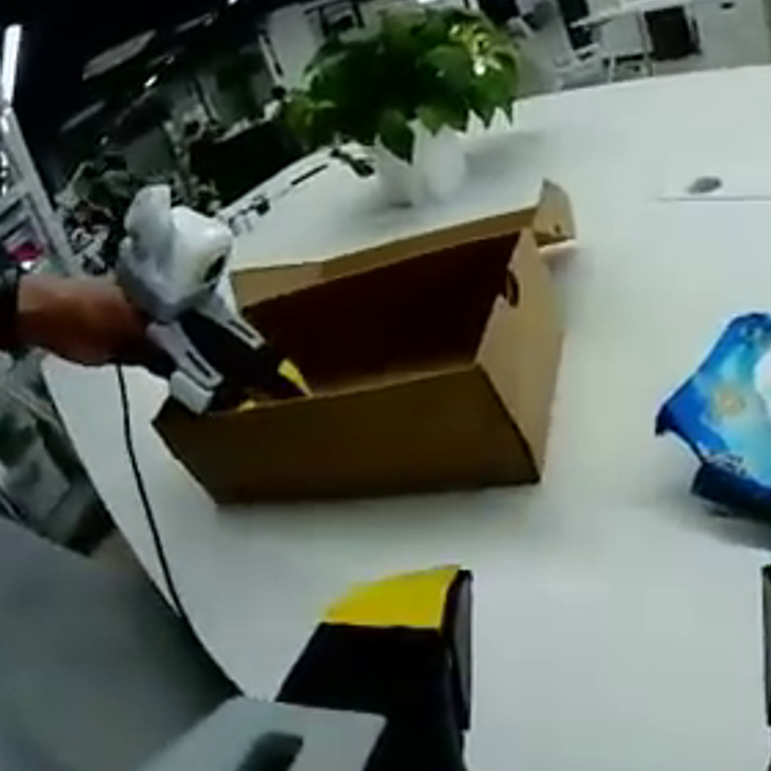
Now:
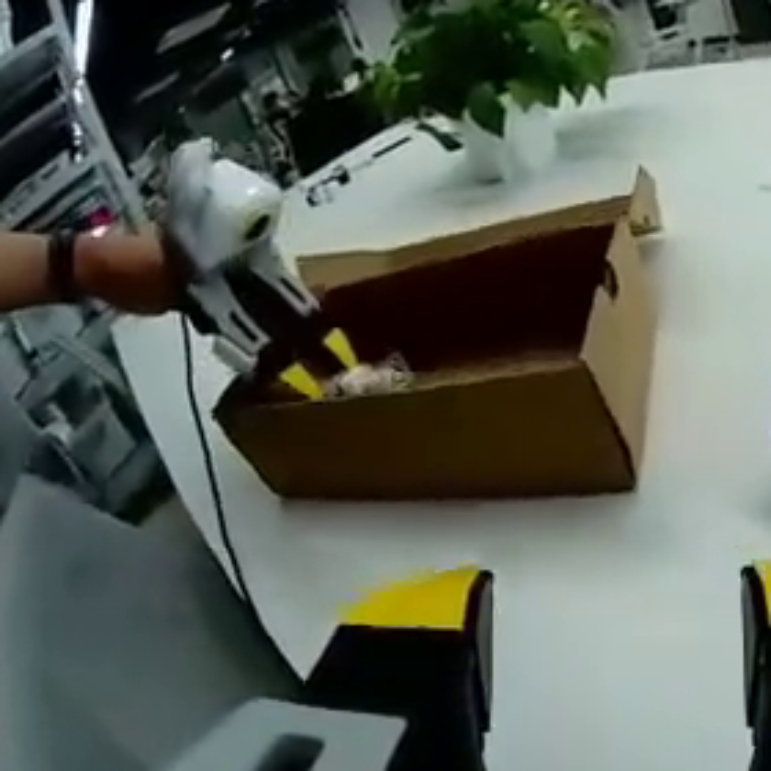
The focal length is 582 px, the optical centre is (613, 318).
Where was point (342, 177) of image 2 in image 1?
[262, 207]
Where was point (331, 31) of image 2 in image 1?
[252, 57]
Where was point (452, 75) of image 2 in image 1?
[365, 102]
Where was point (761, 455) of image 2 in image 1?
[649, 444]
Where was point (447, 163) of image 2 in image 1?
[361, 189]
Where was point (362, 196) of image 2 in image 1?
[280, 224]
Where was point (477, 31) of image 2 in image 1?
[388, 58]
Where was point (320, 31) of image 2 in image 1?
[242, 57]
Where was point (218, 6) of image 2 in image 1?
[143, 33]
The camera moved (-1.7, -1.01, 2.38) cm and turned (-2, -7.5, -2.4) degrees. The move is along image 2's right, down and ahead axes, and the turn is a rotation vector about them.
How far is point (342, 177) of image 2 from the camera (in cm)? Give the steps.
Match in image 1: (262, 207)
Lens distortion: too large to triangulate
Estimated depth ≈ 129.3 cm
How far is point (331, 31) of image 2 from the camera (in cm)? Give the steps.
Match in image 1: (252, 57)
Lens distortion: too large to triangulate
Estimated depth ≈ 479.5 cm
